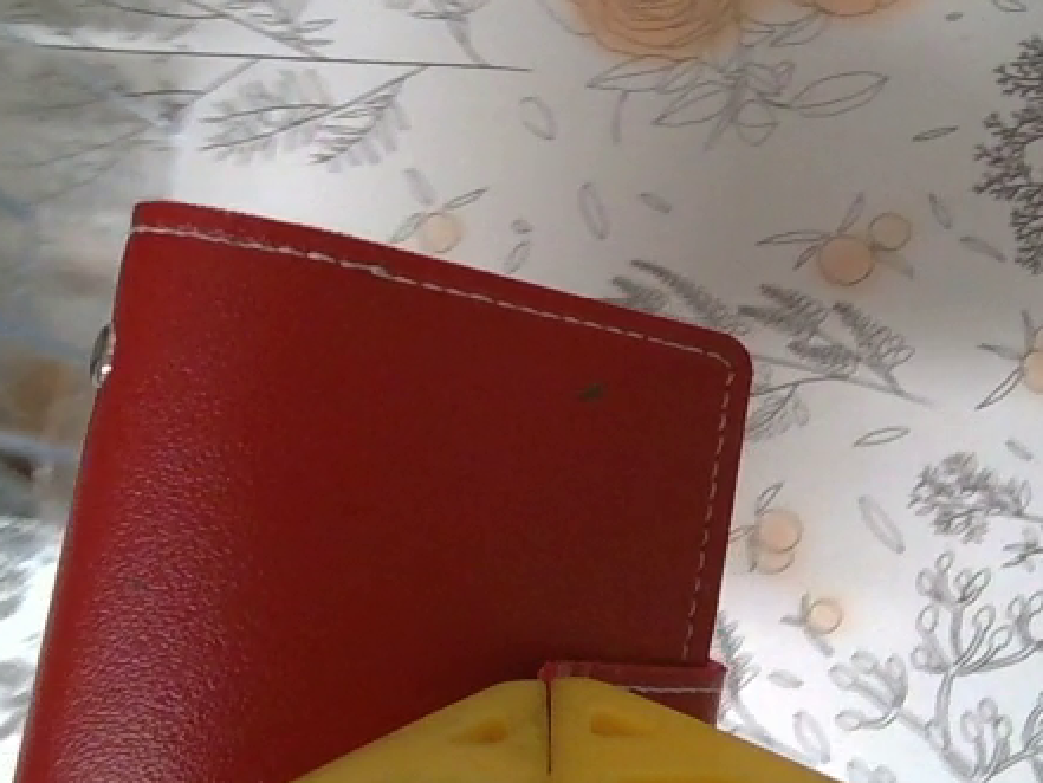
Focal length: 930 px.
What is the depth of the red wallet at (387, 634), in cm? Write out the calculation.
Physical size: about 7.0 cm
Edge pixels: (62, 566), (712, 702)
Apparent size = sqrt((712 - 62)^2 + (702 - 566)^2) = 664 px
Depth = focal length * physical size / apparent size = 930 * 7.0 / 664 = 9.8 cm
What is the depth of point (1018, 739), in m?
0.19
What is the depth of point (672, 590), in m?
0.10
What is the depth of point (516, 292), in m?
0.10
